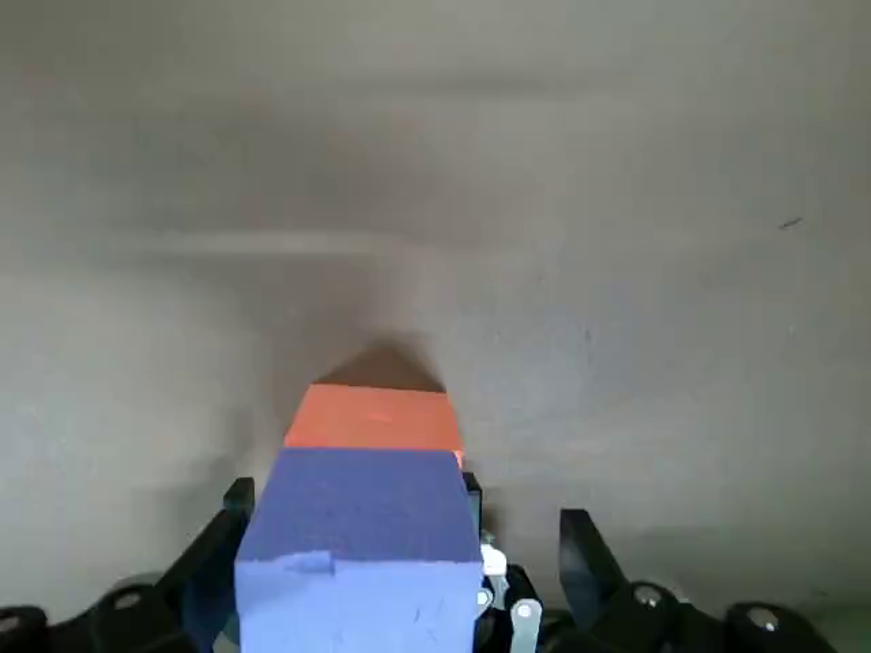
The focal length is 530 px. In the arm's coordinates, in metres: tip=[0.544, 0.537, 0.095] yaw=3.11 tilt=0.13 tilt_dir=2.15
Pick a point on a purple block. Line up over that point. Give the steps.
Purple block: pixel (358, 558)
Going straight down, the gripper lands at: (408, 513)
Error right in the picture ≈ -0.011 m
Error up in the picture ≈ 0.015 m, ignoring height (the point only appears below the landing spot because of the viewpoint)
Picture right, in the arm's axes = (cos(yaw), sin(yaw)) = (cos(3.11), sin(3.11)) = (-1.000, 0.032)
Picture up, in the arm's axes = (-sin(yaw), cos(yaw)) = (-0.032, -1.000)
Move = error right * picture right + error up * picture up = -0.011 * (-1.000, 0.032) + 0.015 * (-0.032, -1.000) = (0.011, -0.015) m
Target = tip + move = (0.544, 0.537) + (0.011, -0.015) = (0.555, 0.522) m
Distance to move = sqrt(0.011^2 + (-0.015)^2) = 0.019 m
Already lined up (within 0.02 m)? 0.019 < 0.02, so yes
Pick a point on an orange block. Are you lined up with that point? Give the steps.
Orange block: pixel (336, 415)
Going straight down, the gripper lands at: (408, 513)
Error right in the picture ≈ -0.025 m
Error up in the picture ≈ 0.013 m
Picture right, in the arm's axes = (cos(yaw), sin(yaw)) = (cos(3.11), sin(3.11)) = (-1.000, 0.032)
Picture up, in the arm's axes = (-sin(yaw), cos(yaw)) = (-0.032, -1.000)
Move = error right * picture right + error up * picture up = -0.025 * (-1.000, 0.032) + 0.013 * (-0.032, -1.000) = (0.025, -0.014) m
Target = tip + move = (0.544, 0.537) + (0.025, -0.014) = (0.569, 0.523) m
Distance to move = sqrt(0.025^2 + (-0.014)^2) = 0.029 m
Lined up (within 0.02 m)? 0.029 >= 0.02, so no
